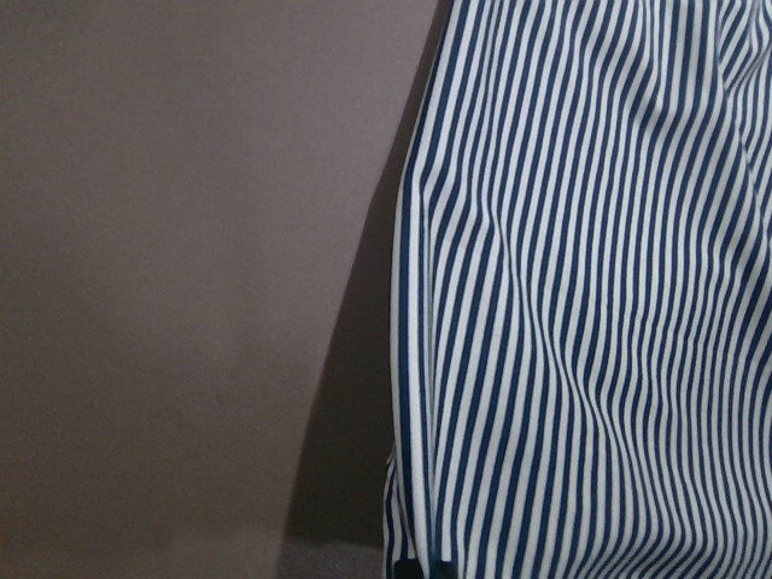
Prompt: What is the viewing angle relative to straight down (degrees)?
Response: 22

